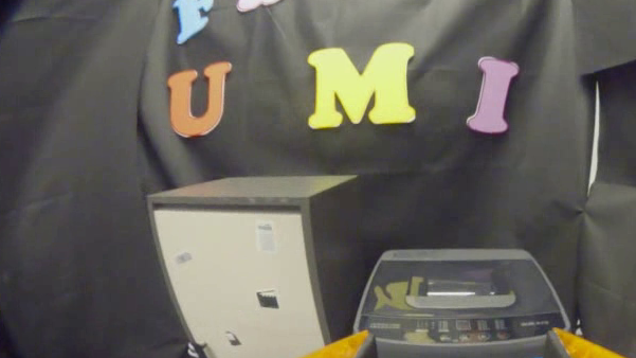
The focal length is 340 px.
Tell which is farther away: the spot at (478,355) or the cream-fronted cabinet at (248,297).

cream-fronted cabinet at (248,297)

Range to the spot at (591,284) (m)? Leave out the unit.

0.744

How much further from the lens than the spot at (406,347) is the spot at (335,333) (m)? Leave out the unit.

0.142

Need to know the nearer one: the spot at (502,7) or the spot at (589,23).

spot at (589,23)

I'd like the distance from the camera to the spot at (345,89). I need it in m. Leave out the unit.

1.091

